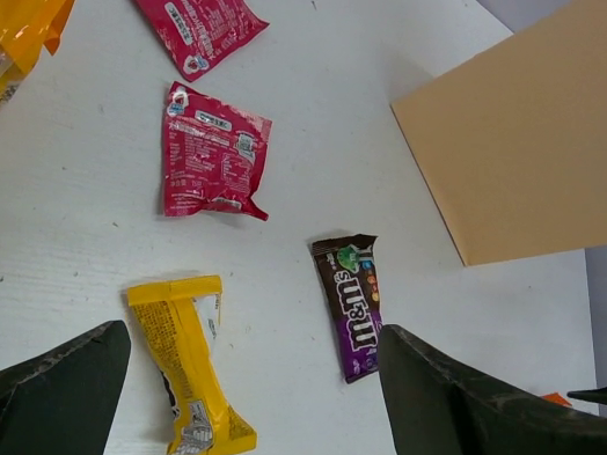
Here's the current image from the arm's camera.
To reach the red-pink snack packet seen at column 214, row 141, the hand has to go left.
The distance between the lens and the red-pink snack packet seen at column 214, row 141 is 35.5 cm.
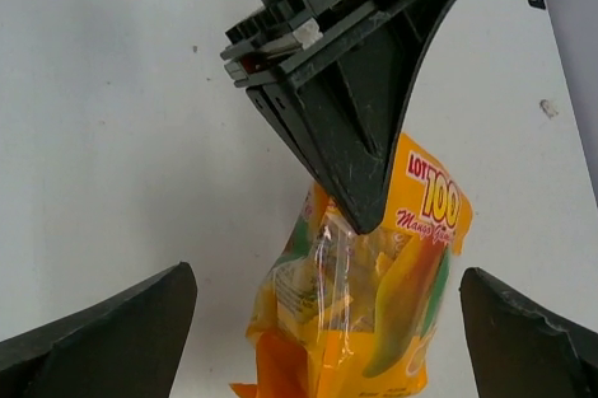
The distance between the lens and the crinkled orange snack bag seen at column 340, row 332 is 21.7 cm.
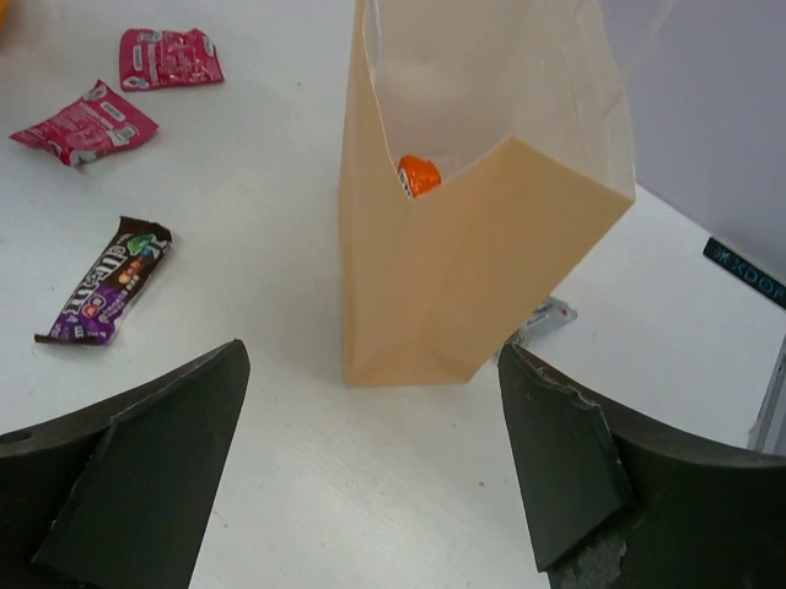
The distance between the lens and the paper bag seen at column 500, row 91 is 36.1 cm.
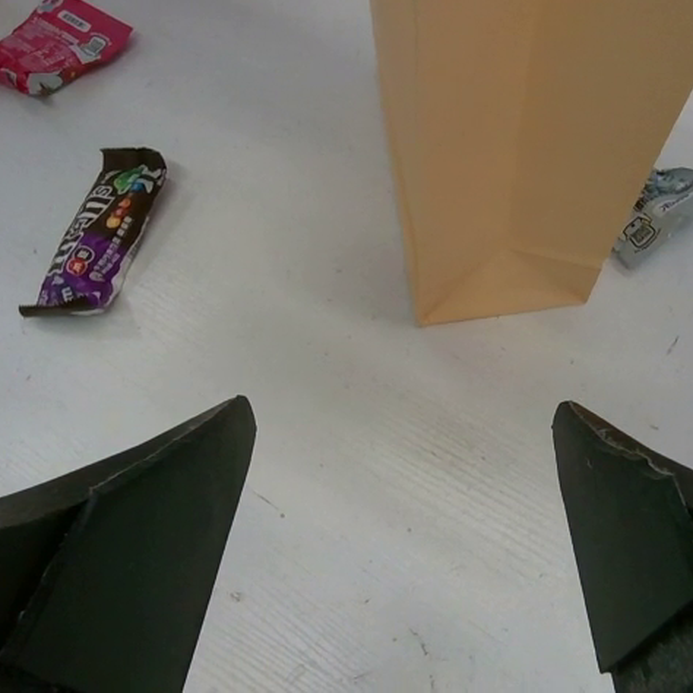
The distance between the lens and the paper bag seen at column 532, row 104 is 20.3 cm.
